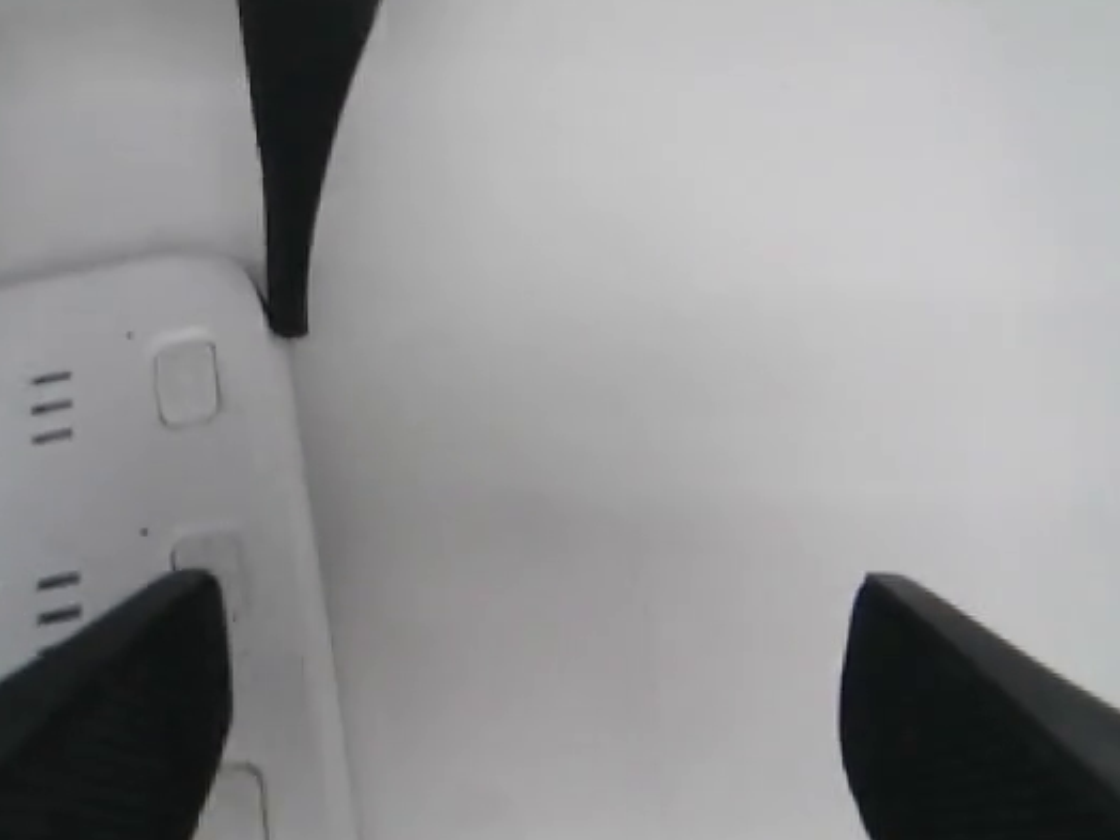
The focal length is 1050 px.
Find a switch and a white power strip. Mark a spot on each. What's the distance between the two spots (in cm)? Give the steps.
Switch: pixel (184, 366), depth: about 20.7 cm
White power strip: pixel (103, 441), depth: about 20.1 cm
Offset across the image: about 2.0 cm
Depth offset = 20.7 - 20.1 = 0.6 cm
Straight-line distance = sqrt(offset across the image^2 + depth offset^2) = sqrt(2.0^2 + 0.6^2) = 2.1 cm
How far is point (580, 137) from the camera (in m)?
0.250
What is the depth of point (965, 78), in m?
0.254
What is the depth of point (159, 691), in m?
0.092
